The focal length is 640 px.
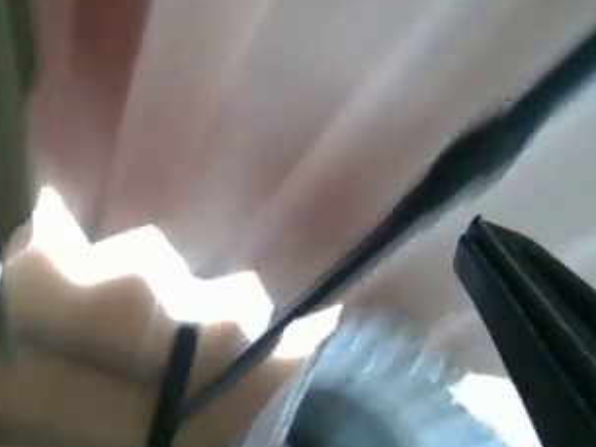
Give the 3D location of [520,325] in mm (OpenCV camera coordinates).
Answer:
(48, 22, 147)

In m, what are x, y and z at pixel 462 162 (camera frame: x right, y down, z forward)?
(0.088, -0.033, 0.375)

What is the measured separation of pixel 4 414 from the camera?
903 mm

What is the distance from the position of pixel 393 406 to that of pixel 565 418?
2.283ft

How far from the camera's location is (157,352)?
1.03 metres

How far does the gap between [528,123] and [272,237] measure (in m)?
0.56

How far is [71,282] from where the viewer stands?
3.327 ft

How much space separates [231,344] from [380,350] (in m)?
0.39

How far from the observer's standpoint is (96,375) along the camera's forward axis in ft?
3.21

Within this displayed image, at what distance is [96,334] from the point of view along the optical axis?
100.2cm

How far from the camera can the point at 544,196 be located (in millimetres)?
777

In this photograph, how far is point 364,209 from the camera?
79.7 cm

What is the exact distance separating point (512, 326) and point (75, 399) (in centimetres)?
93.3

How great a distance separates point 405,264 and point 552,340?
0.78 metres

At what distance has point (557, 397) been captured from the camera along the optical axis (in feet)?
0.44

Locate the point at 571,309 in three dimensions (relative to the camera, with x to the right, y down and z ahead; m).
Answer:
(0.056, 0.018, 0.143)

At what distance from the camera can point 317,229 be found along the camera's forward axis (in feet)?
2.79
